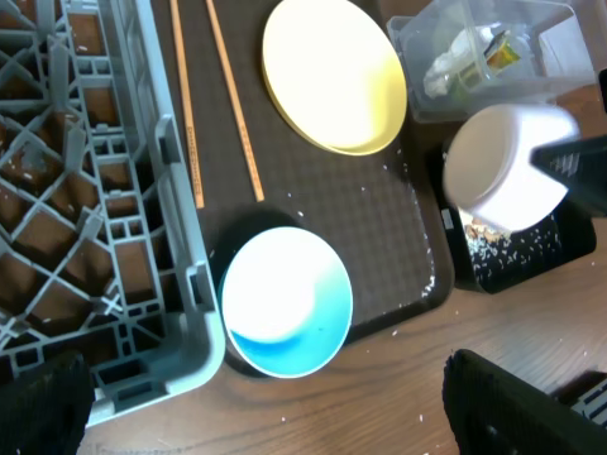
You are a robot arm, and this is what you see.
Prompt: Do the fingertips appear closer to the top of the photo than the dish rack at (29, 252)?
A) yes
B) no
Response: B

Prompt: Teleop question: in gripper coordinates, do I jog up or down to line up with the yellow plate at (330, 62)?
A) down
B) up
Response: B

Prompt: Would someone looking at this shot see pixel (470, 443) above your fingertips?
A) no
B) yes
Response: A

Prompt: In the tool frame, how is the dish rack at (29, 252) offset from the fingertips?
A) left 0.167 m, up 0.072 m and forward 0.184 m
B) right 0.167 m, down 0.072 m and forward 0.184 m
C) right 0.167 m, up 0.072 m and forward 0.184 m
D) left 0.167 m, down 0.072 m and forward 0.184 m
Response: D

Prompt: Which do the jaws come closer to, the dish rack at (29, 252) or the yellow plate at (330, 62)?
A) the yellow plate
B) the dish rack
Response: B

